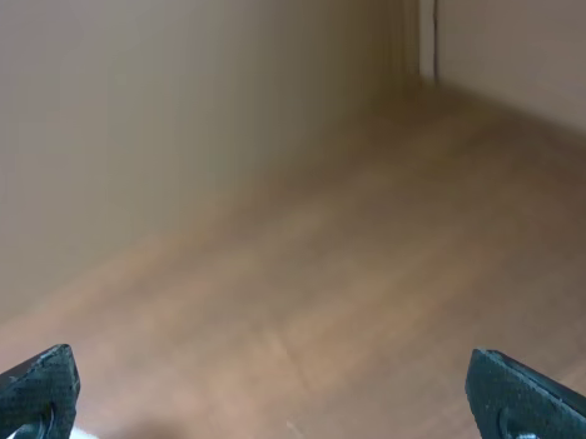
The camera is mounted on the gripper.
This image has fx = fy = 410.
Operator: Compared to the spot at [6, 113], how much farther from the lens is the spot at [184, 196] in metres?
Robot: around 0.185 metres
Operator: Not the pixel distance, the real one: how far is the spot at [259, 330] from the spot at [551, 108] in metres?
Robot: around 0.513 metres
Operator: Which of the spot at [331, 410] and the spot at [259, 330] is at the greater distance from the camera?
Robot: the spot at [259, 330]
